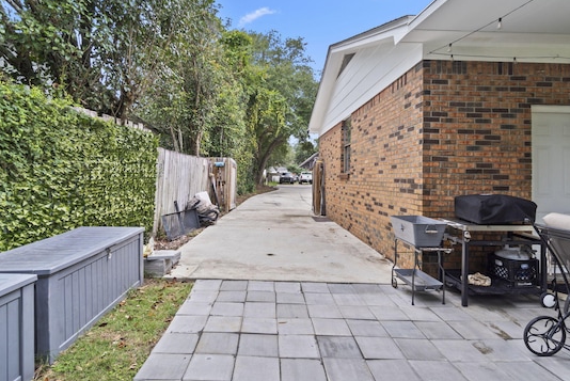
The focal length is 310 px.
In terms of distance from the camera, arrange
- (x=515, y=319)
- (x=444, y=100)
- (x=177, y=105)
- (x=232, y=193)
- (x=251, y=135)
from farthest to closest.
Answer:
(x=251, y=135) → (x=232, y=193) → (x=177, y=105) → (x=444, y=100) → (x=515, y=319)

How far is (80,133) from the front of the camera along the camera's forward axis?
12.1ft

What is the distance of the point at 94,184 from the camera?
13.1 ft

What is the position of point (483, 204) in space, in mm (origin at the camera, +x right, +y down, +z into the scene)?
(2163, 148, 3512)

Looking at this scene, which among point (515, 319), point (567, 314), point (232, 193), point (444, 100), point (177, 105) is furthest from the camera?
point (232, 193)

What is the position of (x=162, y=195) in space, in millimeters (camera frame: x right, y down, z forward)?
(-2574, 108, 6460)

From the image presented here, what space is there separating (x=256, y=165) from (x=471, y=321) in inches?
919

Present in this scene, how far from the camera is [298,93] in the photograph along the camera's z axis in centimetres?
2419

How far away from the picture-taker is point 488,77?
421 cm

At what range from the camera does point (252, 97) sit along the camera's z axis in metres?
17.3

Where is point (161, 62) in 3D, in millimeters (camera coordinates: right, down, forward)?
(-2516, -2611, 6195)

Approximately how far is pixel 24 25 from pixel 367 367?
5555mm

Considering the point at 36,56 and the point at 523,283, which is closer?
the point at 523,283

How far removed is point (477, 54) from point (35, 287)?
17.6ft

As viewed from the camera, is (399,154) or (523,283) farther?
(399,154)

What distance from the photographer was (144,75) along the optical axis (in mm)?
5815

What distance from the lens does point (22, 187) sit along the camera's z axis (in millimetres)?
2879

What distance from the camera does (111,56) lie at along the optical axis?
5.24 m

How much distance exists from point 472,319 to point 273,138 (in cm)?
2140

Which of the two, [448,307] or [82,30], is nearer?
[448,307]

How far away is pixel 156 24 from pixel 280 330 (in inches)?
226

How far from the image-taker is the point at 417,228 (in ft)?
11.4

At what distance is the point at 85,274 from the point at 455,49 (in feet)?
16.3
